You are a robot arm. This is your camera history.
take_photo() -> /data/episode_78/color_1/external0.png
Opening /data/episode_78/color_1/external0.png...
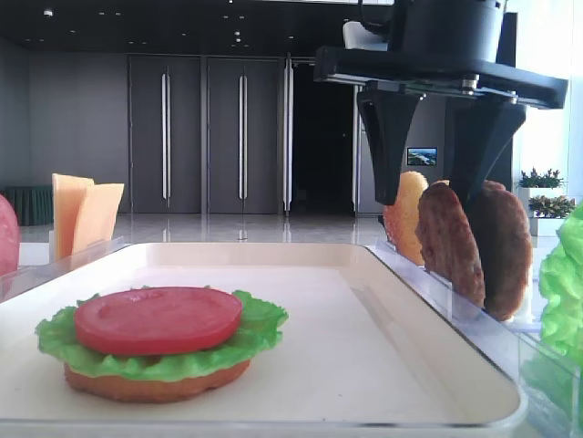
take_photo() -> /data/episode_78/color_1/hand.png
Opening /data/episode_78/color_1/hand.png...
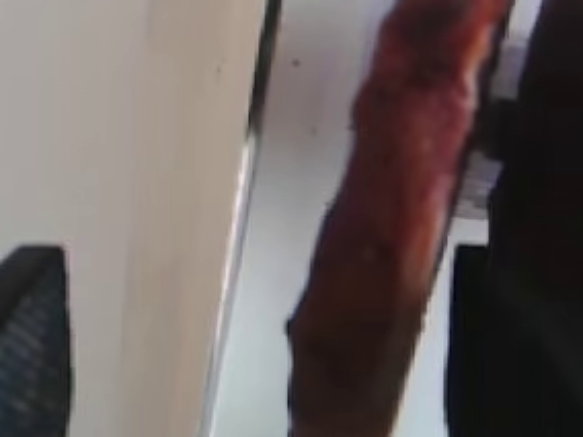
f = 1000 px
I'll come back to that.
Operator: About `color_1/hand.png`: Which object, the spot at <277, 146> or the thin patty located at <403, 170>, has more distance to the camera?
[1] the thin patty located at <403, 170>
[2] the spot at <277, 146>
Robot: 2
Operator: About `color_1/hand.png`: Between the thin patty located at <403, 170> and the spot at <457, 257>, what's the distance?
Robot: 1.5 cm
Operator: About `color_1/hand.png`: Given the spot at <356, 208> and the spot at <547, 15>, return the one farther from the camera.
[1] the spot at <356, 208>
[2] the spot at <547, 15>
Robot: 2
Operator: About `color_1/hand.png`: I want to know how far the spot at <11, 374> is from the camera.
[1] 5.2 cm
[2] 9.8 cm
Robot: 2
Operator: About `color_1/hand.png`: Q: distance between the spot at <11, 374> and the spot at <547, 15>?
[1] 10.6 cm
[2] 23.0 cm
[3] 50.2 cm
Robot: 1
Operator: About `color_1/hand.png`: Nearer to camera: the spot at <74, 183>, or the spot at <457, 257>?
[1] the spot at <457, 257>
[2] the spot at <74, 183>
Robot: 1
